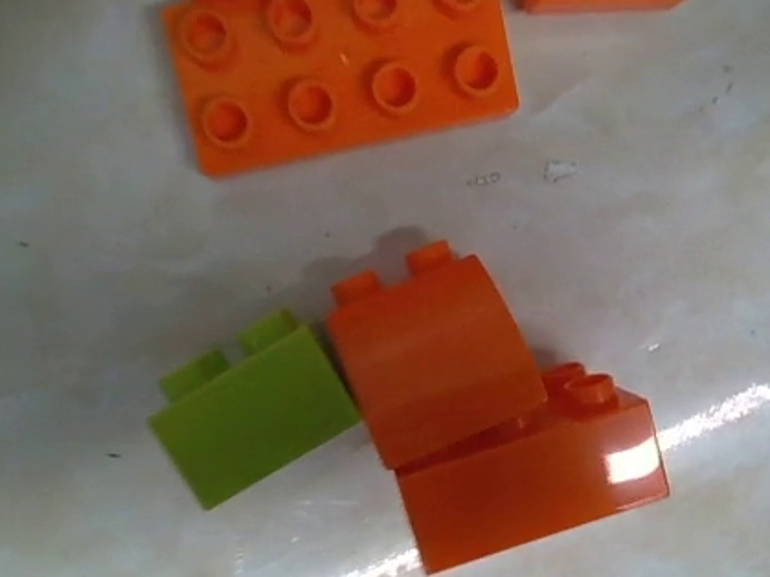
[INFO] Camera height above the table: 15.4 cm
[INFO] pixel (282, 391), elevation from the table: 3.2 cm
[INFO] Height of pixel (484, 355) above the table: 3.0 cm
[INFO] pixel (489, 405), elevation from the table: 3.1 cm
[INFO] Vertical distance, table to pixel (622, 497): 3.2 cm
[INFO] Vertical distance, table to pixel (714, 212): 0.0 cm
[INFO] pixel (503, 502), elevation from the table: 3.2 cm
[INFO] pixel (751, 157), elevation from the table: 0.0 cm
